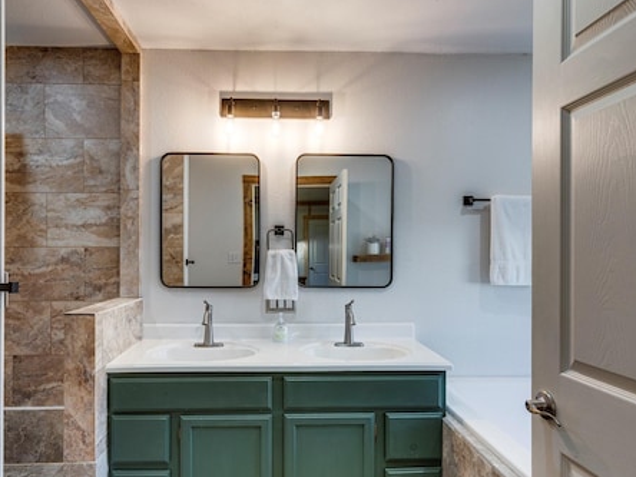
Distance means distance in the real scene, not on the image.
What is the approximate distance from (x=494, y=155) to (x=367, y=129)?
769 millimetres

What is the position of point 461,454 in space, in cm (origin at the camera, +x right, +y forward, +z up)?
(60, 186, -92)

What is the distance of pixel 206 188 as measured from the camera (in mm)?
2464

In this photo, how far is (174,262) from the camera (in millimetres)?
2429

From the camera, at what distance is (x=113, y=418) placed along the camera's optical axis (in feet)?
6.08

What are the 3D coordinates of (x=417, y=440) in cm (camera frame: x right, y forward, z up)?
(46, 203, -94)

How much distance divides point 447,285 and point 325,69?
145cm

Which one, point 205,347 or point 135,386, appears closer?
point 135,386

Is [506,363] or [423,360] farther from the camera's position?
[506,363]

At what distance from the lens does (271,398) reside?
1956 mm

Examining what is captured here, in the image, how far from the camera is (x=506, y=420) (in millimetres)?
2110

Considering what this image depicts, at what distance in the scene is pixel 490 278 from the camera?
261 centimetres

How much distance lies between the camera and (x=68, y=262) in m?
2.38

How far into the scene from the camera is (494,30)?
2.45m

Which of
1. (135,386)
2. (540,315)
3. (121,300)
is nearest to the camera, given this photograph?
(540,315)

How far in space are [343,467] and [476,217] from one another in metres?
1.59

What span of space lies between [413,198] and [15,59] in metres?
2.42

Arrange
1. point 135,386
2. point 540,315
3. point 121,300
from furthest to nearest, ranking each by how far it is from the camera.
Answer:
1. point 121,300
2. point 135,386
3. point 540,315

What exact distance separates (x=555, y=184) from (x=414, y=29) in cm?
164

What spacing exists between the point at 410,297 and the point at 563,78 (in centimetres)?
167

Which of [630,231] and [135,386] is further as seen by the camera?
[135,386]

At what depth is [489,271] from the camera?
2645mm

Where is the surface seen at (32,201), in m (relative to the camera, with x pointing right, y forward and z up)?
(-1.64, 2.37, 0.21)
